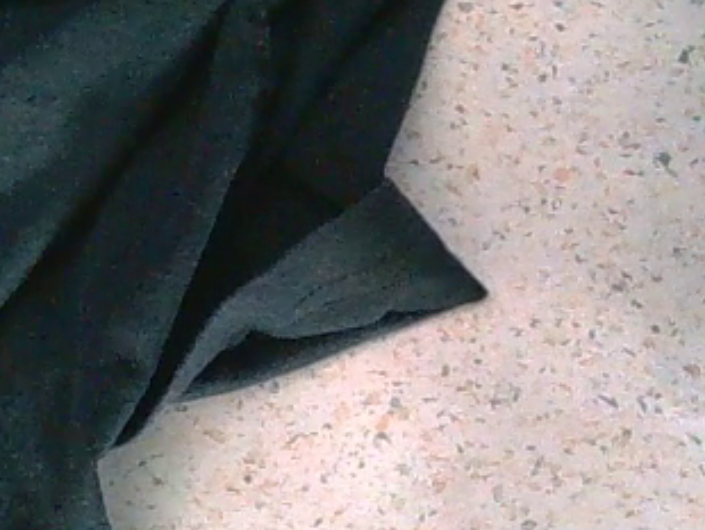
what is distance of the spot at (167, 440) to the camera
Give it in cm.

Roughly 24.2 cm

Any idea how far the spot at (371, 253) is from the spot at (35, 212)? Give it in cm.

Roughly 8.9 cm

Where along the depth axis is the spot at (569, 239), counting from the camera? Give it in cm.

Roughly 24.9 cm

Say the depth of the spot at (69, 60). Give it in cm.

Roughly 23.0 cm

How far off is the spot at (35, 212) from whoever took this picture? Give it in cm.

Roughly 22.8 cm

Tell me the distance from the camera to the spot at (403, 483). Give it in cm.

Roughly 23.5 cm

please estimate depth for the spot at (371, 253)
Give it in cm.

Roughly 22.3 cm

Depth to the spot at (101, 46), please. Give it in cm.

Roughly 23.1 cm

